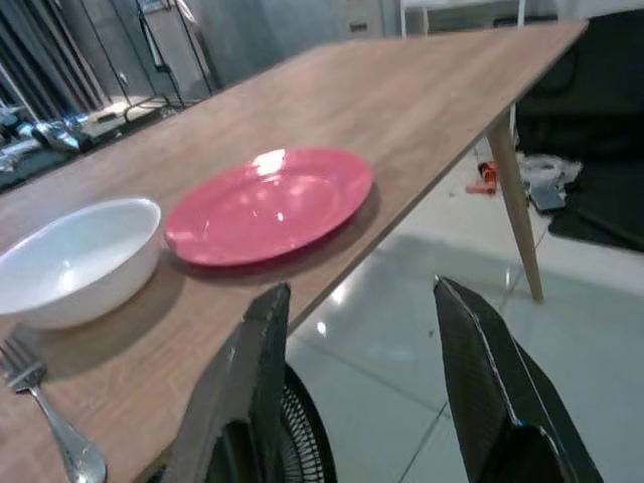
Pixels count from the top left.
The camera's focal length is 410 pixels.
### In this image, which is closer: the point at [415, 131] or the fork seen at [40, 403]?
The fork seen at [40, 403].

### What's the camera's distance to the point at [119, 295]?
12.6 inches.

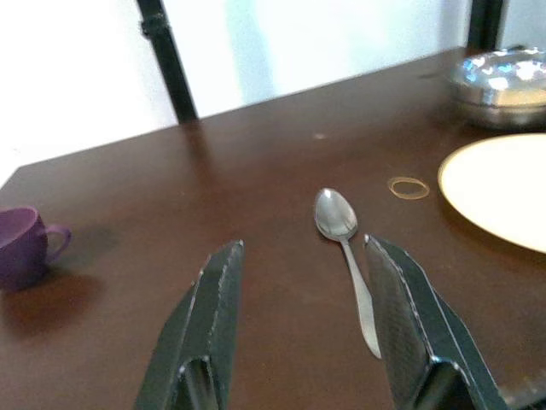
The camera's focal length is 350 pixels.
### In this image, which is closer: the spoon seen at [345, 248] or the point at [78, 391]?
The point at [78, 391].

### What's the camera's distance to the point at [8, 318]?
13.2 inches.

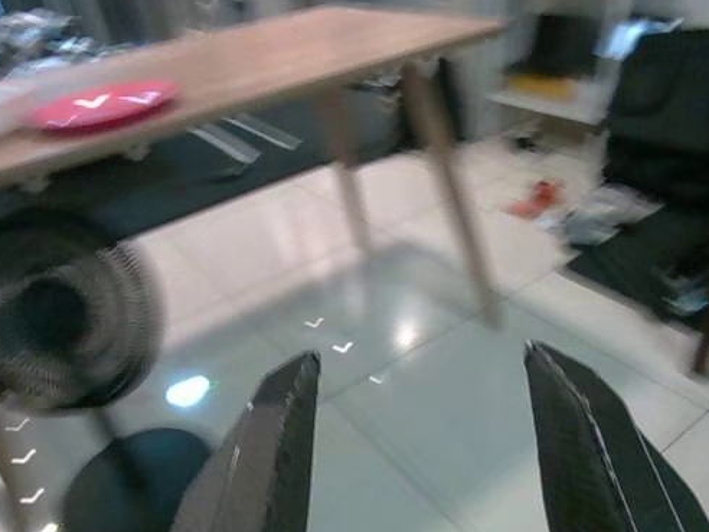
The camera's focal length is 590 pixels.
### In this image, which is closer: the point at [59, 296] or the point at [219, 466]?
The point at [219, 466].

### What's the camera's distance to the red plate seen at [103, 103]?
32.8 inches.

